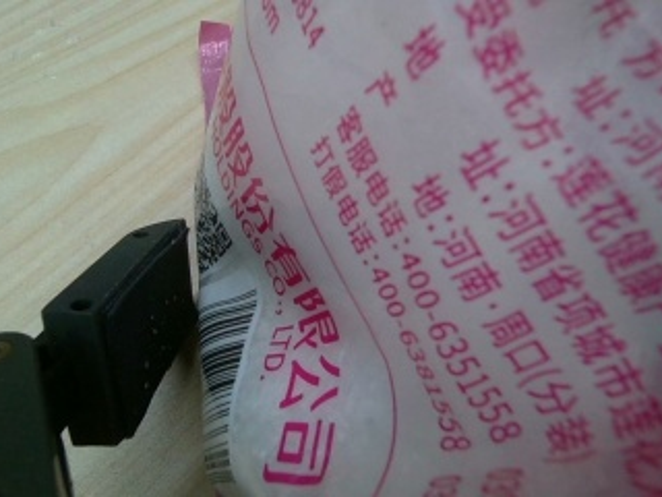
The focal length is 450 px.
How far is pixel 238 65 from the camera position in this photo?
0.210ft

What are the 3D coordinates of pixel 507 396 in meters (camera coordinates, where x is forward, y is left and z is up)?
(0.053, -0.021, -0.017)

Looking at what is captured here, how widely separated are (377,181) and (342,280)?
0.017 m

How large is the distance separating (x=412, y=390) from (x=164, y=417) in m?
0.058

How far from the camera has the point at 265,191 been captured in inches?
2.67

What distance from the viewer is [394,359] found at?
63 mm

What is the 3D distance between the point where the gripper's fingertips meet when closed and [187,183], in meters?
0.045

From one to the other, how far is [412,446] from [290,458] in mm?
19

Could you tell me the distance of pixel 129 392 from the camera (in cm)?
7.1

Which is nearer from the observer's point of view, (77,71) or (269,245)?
(269,245)

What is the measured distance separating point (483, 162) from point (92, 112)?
0.122 meters

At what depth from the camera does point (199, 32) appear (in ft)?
0.442

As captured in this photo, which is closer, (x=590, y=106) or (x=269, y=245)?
(x=590, y=106)

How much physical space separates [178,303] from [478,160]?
0.063 meters

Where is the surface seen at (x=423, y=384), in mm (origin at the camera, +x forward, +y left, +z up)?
(61, -13, -18)

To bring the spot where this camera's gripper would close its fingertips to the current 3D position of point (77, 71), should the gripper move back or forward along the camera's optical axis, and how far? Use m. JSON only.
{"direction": "forward", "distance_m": 0.029}

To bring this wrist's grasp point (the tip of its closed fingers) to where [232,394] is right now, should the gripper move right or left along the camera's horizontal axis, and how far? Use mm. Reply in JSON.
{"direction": "left", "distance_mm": 21}

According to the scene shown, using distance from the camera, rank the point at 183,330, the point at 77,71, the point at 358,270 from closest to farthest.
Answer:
1. the point at 358,270
2. the point at 183,330
3. the point at 77,71

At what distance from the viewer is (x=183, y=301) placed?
8.9cm

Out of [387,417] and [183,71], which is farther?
[183,71]

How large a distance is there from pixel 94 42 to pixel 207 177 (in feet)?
0.326

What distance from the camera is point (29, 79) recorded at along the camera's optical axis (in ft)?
0.443

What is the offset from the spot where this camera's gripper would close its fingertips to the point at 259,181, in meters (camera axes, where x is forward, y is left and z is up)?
(-0.040, 0.015, 0.006)

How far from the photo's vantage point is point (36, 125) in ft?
0.417

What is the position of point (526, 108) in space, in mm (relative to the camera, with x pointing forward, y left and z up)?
(45, -19, 14)

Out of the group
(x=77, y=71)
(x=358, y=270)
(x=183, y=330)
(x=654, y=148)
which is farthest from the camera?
(x=77, y=71)

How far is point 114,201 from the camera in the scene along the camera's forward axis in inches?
4.56
